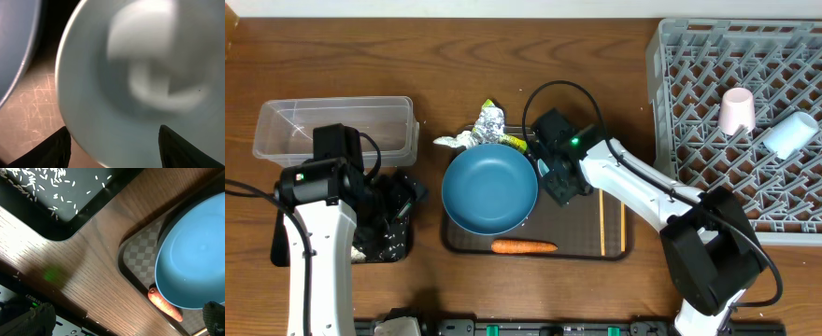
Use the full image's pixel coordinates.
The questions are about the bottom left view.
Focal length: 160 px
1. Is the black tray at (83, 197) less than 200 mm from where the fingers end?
Yes
